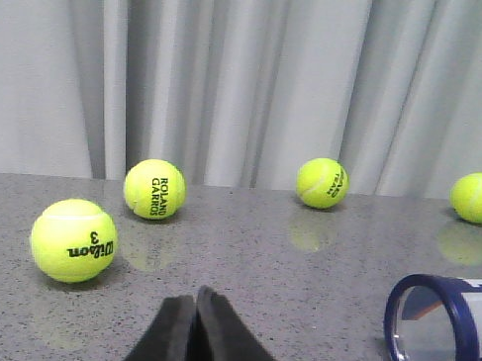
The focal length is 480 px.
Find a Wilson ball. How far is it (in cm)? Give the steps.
Position in the image: (72, 234)
Edges: (43, 271), (103, 211)
Size in the image = sqrt((103 - 43)**2 + (271 - 211)**2) = 85 px
Actual size ~ 6.5 cm
Distance from the camera = focal length * actual size / size in the image = 480 * 6.5 / 85 = 36.7 cm
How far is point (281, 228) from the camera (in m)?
0.56
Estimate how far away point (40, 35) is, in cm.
57.1
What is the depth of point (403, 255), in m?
0.53
